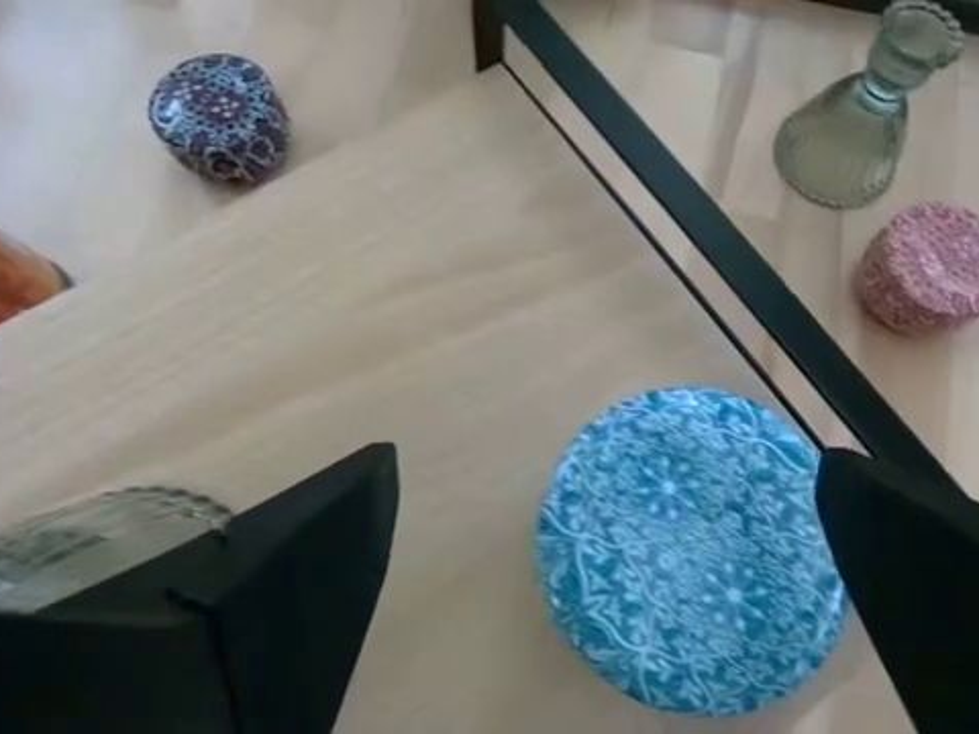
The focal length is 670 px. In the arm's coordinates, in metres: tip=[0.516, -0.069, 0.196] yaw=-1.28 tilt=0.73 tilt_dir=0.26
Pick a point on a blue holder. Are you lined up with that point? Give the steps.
Blue holder: pixel (690, 549)
Going straight down, the gripper lands at: (604, 504)
Error right in the picture ≈ 0.016 m
Error up in the picture ≈ -0.008 m
Picture right, in the arm's axes = (cos(yaw), sin(yaw)) = (cos(-1.28), sin(-1.28)) = (0.287, -0.958)
Picture up, in the arm's axes = (-sin(yaw), cos(yaw)) = (0.958, 0.287)
Move = error right · picture right + error up · picture up = 0.016 · (0.287, -0.958) + (-0.008) · (0.958, 0.287) = (-0.003, -0.018) m
Target = tip + move = (0.516, -0.069) + (-0.003, -0.018) = (0.513, -0.087) m
Length of the move = √((-0.003)² + (-0.018)²) = 0.018 m
Lined up (within 0.02 m)? 0.018 < 0.02, so yes
